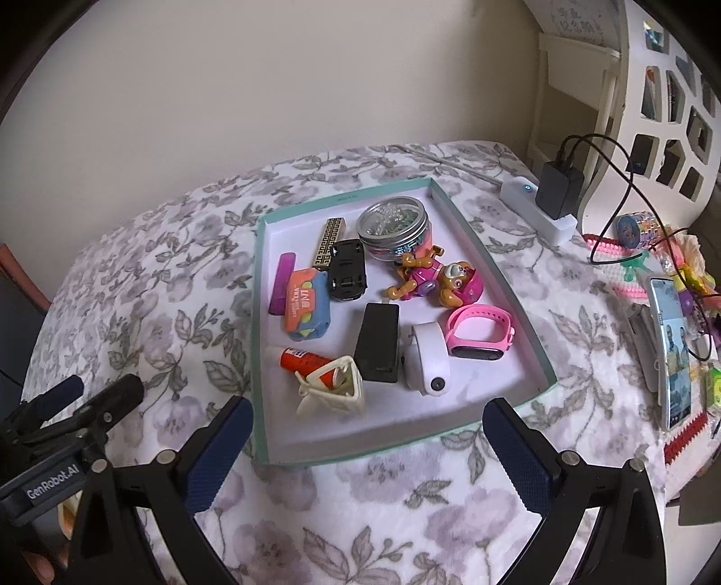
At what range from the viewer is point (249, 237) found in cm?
34.6

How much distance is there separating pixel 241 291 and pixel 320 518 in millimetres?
247

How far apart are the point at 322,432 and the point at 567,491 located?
183mm

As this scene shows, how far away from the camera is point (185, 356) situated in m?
0.26

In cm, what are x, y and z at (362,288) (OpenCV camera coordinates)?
(-0.3, -2.5, 24.3)

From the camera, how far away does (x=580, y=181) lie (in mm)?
217

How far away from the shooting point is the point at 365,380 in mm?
218

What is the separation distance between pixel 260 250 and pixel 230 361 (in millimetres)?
131

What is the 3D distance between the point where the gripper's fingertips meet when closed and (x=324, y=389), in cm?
6.2

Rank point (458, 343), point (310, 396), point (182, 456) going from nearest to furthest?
1. point (182, 456)
2. point (310, 396)
3. point (458, 343)

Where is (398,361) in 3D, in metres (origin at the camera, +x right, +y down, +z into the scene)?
(0.023, 0.032, 0.199)

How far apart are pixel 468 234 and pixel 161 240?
0.51 meters

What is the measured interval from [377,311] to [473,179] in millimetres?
302

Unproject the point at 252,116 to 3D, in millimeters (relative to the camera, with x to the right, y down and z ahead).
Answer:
(-219, -387, 398)

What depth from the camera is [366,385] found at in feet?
0.72

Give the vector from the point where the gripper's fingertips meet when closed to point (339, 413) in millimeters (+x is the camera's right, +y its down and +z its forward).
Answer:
(-22, 39, 79)

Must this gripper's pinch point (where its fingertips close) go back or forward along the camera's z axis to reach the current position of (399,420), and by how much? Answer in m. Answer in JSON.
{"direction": "forward", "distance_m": 0.072}

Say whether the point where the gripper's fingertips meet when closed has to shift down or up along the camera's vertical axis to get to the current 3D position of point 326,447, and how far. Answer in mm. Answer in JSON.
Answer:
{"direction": "down", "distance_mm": 63}

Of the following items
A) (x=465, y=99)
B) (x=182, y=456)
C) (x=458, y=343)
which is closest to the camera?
(x=182, y=456)

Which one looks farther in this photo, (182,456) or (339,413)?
(339,413)

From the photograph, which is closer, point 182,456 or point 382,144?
point 182,456

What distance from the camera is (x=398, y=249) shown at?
9.48 inches

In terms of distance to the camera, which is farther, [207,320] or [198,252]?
[198,252]

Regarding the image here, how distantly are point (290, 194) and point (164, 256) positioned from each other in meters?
0.24

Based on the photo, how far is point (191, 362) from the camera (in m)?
0.25

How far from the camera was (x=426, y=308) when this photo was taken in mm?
250

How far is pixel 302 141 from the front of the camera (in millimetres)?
454
